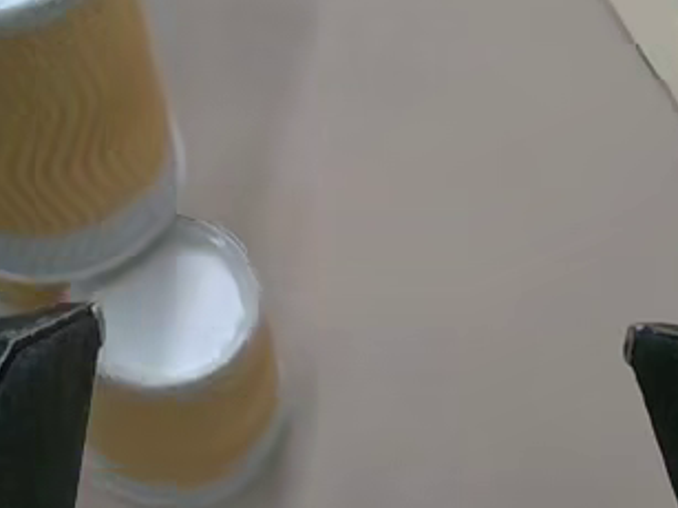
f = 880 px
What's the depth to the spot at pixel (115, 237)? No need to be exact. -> 23 cm
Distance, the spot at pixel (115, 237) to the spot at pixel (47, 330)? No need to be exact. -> 15 cm
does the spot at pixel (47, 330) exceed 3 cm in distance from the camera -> Yes
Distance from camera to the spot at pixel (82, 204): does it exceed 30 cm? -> No
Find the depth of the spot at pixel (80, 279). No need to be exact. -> 23 cm
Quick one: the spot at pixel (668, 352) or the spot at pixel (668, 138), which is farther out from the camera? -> The spot at pixel (668, 138)
